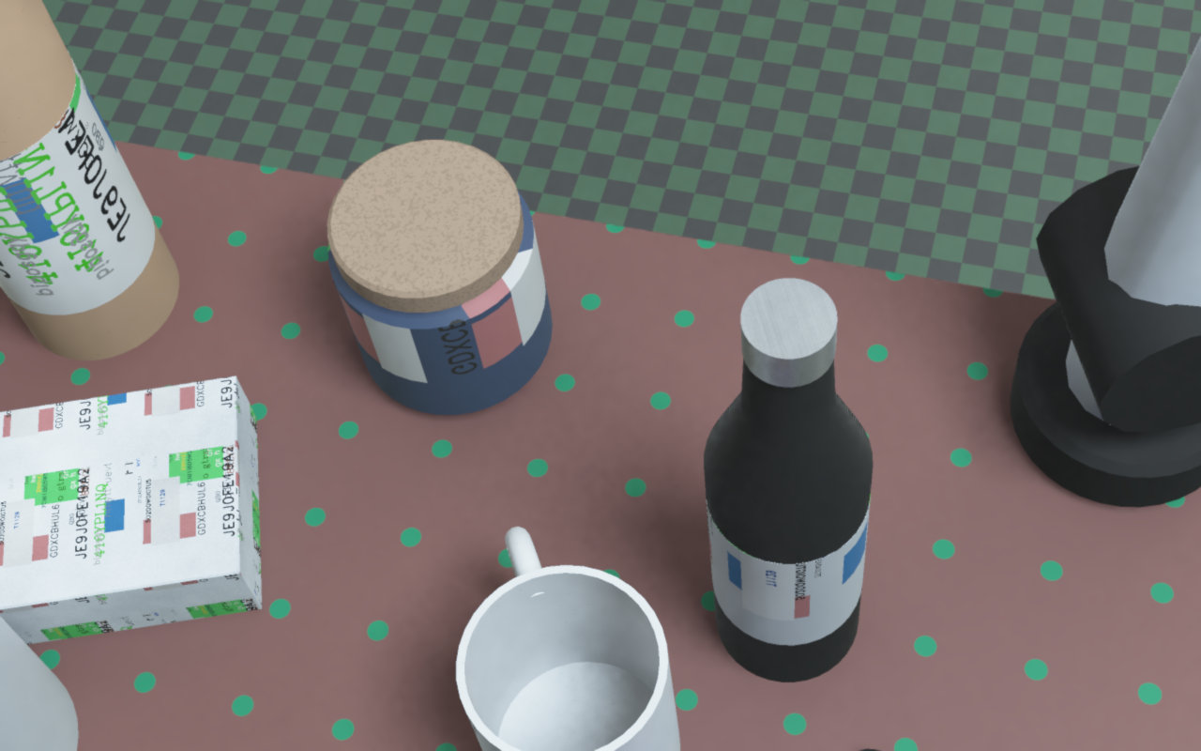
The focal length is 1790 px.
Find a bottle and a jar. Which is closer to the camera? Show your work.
Bottle: at (787, 493), depth: about 60.7 cm
Jar: at (440, 276), depth: about 73.8 cm
Compare the depths: 60.7 < 73.8
Closer: bottle
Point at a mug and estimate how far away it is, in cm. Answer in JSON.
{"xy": [566, 663], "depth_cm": 74.5}
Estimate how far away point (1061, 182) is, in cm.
160.5
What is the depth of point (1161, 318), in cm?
66.8
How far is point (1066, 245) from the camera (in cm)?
70.7
